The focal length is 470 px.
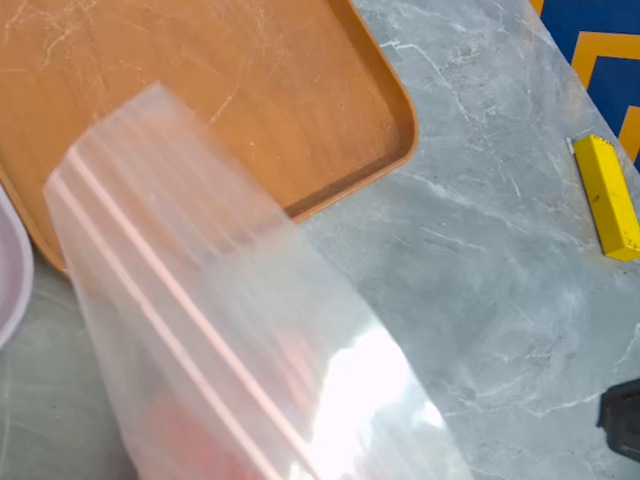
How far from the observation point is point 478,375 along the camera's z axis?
0.860 ft

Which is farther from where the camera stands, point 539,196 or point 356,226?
point 539,196

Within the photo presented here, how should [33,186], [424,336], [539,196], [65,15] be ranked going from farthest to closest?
[539,196] → [424,336] → [65,15] → [33,186]

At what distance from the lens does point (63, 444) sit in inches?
5.30

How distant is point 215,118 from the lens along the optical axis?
0.720 ft

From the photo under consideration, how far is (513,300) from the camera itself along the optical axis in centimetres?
30.5

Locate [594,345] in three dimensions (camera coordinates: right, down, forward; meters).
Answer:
(0.174, 0.067, 0.337)

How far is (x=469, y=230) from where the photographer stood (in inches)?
12.04

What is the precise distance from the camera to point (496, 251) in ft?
1.030

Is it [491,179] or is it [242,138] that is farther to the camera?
[491,179]

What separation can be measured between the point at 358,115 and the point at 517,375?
162mm

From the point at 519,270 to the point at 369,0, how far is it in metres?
0.190

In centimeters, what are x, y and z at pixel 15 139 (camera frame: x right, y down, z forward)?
(-11.1, -3.4, 16.1)

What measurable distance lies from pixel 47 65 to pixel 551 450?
30.3 centimetres

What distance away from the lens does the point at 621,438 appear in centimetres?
14.6

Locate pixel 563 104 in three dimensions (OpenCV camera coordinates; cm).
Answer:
(19.5, -10.1, 44.8)

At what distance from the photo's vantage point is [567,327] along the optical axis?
32.6 centimetres

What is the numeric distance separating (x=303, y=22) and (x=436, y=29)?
132mm

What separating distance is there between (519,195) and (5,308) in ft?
1.058

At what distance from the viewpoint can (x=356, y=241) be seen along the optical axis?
247 millimetres

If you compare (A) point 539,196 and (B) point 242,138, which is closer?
(B) point 242,138

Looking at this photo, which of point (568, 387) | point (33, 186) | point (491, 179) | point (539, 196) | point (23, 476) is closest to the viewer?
point (23, 476)

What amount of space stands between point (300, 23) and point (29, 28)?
14.8 cm
